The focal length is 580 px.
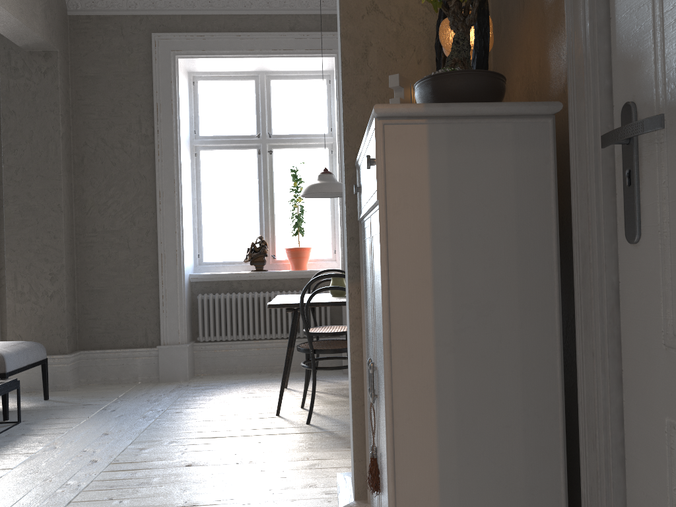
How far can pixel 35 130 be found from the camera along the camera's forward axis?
15.6 ft

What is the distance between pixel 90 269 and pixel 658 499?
493cm

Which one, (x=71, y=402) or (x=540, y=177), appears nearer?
(x=540, y=177)

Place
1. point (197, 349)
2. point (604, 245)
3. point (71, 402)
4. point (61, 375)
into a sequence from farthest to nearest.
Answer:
point (197, 349)
point (61, 375)
point (71, 402)
point (604, 245)

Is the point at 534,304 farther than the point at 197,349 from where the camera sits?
No

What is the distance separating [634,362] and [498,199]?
0.37m

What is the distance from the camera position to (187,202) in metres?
5.21

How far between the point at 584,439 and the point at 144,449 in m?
2.73

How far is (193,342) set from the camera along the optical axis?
5.15 metres

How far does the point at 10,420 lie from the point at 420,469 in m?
3.77

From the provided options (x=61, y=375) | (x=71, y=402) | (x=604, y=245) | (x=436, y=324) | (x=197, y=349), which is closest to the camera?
(x=604, y=245)

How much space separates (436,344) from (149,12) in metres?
4.92

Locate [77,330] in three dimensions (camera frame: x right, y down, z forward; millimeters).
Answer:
(-2422, 652, 4957)

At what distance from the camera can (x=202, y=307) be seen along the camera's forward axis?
5211mm

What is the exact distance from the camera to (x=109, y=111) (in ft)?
16.4

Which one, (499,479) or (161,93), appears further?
(161,93)

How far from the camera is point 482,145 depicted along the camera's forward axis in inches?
43.5

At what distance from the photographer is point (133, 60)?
197 inches

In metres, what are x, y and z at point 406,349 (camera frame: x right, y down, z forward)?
(0.08, 0.18, 1.09)

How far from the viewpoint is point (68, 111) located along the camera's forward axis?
16.2 feet

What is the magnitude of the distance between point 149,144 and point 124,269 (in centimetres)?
109

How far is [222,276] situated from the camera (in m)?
5.20

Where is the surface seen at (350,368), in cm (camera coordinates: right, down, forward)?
(-4, 34, 174)
